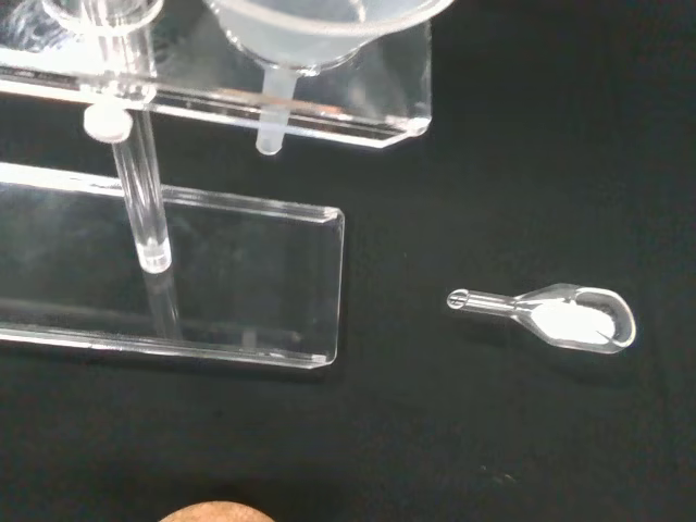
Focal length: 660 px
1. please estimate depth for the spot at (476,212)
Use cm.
40.6
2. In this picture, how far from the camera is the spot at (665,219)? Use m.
0.430
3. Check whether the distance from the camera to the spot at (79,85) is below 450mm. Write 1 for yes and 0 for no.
1
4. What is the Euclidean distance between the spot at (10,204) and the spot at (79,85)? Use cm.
19.9
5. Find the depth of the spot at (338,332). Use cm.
35.4
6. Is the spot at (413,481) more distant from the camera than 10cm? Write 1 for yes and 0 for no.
1
